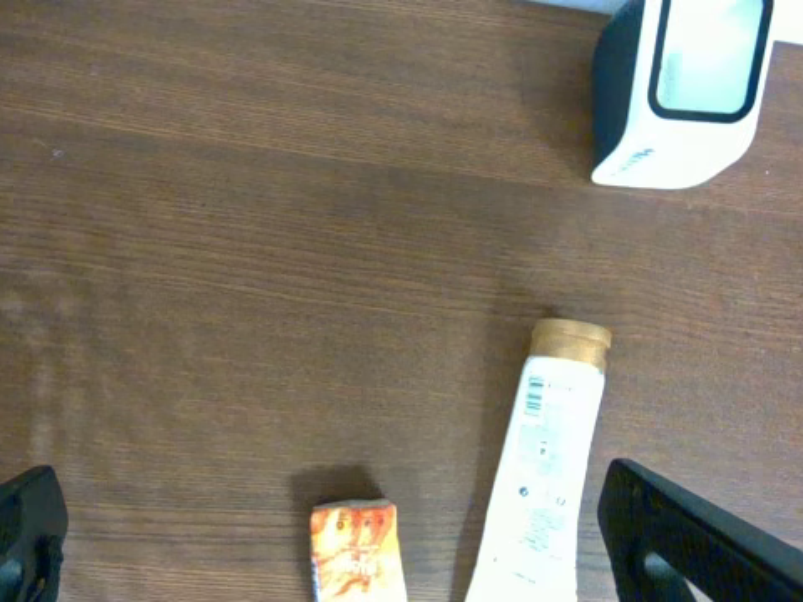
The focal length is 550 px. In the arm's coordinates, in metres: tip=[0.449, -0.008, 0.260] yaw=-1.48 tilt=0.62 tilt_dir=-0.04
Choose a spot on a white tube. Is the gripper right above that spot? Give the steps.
White tube: pixel (526, 561)
Going straight down, the gripper lands at: (294, 418)
Gap right in the picture ≈ 0.148 m
Gap up in the picture ≈ -0.088 m
Picture right, in the arm's axes = (cos(yaw), sin(yaw)) = (cos(-1.48), sin(-1.48)) = (0.091, -0.996)
Picture up, in the arm's axes = (-sin(yaw), cos(yaw)) = (0.996, 0.091)
Move = gap right · picture right + gap up · picture up = 0.148 · (0.091, -0.996) + (-0.088) · (0.996, 0.091) = (-0.074, -0.155) m
New position = tip + move = (0.449, -0.008) + (-0.074, -0.155) = (0.375, -0.163) m
Distance to move = √((-0.074)² + (-0.155)²) = 0.172 m
Lined up (within 0.02 m)? 0.172 ≥ 0.02, so no
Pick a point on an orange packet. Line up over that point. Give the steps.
Orange packet: pixel (358, 576)
Going straight down, the gripper lands at: (294, 418)
Gap right in the picture ≈ 0.040 m
Gap up in the picture ≈ -0.092 m
Picture right, in the arm's axes = (cos(yaw), sin(yaw)) = (cos(-1.48), sin(-1.48)) = (0.091, -0.996)
Picture up, in the arm's axes = (-sin(yaw), cos(yaw)) = (0.996, 0.091)
Move = gap right · picture right + gap up · picture up = 0.040 · (0.091, -0.996) + (-0.092) · (0.996, 0.091) = (-0.088, -0.048) m
New position = tip + move = (0.449, -0.008) + (-0.088, -0.048) = (0.361, -0.056) m
Distance to move = √((-0.088)² + (-0.048)²) = 0.100 m
Lined up to begin with (within 0.02 m)? 0.100 ≥ 0.02, so no
